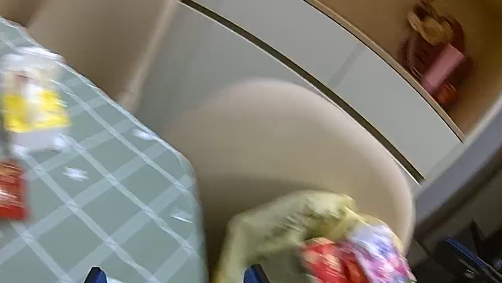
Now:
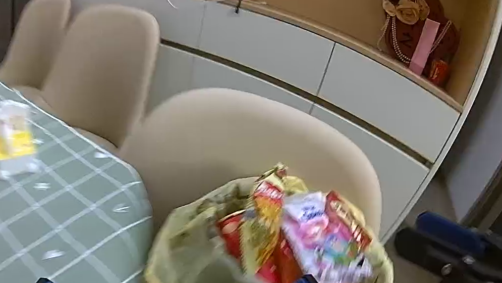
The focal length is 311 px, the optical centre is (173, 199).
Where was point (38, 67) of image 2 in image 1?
[27, 1]
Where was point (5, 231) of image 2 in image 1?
[35, 245]
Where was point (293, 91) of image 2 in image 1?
[307, 78]
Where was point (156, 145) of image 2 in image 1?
[218, 137]
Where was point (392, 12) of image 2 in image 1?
[417, 27]
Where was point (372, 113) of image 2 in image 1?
[380, 120]
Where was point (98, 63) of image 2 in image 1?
[102, 6]
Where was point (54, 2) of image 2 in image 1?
out of view
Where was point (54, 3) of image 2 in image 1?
out of view
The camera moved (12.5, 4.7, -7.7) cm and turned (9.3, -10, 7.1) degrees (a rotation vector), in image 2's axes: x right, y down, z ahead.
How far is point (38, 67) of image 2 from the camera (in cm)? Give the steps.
In image 1: (27, 1)
Lens distortion: too large to triangulate
Estimated depth ~ 117.1 cm
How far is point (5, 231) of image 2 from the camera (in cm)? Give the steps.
In image 1: (35, 245)
Lens distortion: too large to triangulate
Estimated depth ~ 30.5 cm
